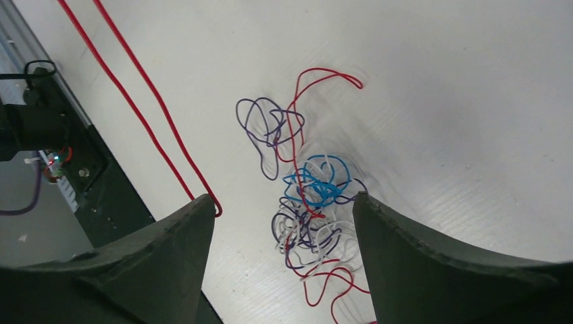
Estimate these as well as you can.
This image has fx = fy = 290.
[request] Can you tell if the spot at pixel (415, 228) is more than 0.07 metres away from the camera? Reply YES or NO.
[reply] YES
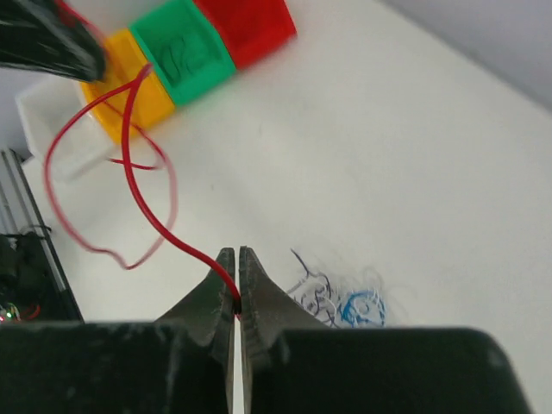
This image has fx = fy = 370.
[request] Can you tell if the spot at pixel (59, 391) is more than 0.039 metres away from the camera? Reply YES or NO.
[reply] NO
